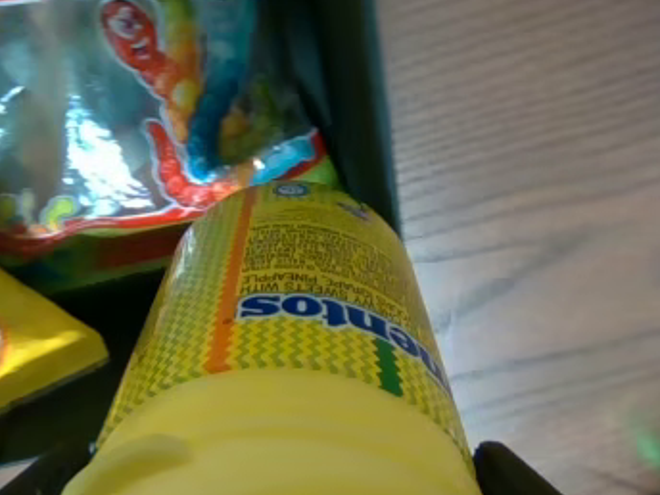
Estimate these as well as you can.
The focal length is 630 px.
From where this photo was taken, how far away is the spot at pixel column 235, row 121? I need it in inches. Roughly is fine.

Approx. 7in.

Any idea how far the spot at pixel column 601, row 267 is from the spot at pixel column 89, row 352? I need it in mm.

Approx. 206mm.

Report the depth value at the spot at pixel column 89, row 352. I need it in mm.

Approx. 181mm.

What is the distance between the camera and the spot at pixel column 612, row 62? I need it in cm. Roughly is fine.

Approx. 22cm.

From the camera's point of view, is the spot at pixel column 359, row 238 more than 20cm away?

No.

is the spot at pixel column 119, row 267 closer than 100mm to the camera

No.

